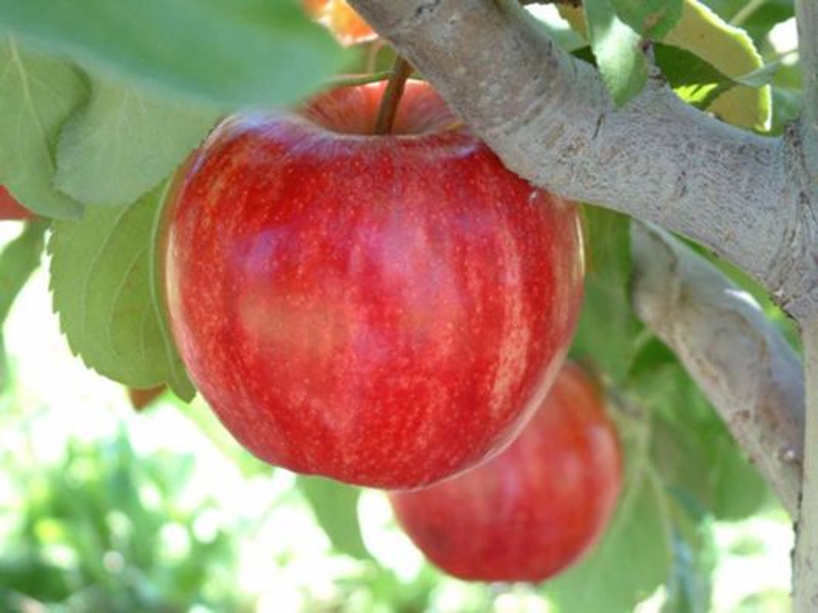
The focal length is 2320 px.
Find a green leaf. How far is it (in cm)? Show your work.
Pixel: (114, 295)
Opposite edges: (90, 207), (139, 386)
Span in pixels = √((139 - 90)² + (386 - 207)²) = 186 px
Actual span ≈ 3.9 cm
Depth = focal length · actual span / span in pixels = 2320 · 3.9 / 186 = 48.6 cm
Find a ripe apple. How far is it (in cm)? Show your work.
Pixel: (368, 289)
Opposite edges: (170, 199), (556, 369)
Span in pixels = √((556 - 170)² + (369 - 199)²) = 422 px
Actual span ≈ 8.0 cm
Depth = focal length · actual span / span in pixels = 2320 · 8.0 / 422 = 44.0 cm
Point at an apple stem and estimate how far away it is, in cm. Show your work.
Pixel: (392, 96)
Opposite edges: (380, 133), (403, 59)
Span in pixels = √((403 - 380)² + (133 - 59)²) = 77 px
Actual span ≈ 1.5 cm
Depth = focal length · actual span / span in pixels = 2320 · 1.5 / 77 = 45.2 cm
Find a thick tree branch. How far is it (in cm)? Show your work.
Pixel: (724, 352)
Opposite edges: (638, 223), (795, 513)
Span in pixels = √((795 - 638)² + (513 - 223)²) = 330 px
Actual span ≈ 7.2 cm
Depth = focal length · actual span / span in pixels = 2320 · 7.2 / 330 = 50.6 cm
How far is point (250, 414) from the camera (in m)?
0.449
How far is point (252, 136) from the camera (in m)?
0.444
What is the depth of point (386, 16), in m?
0.376
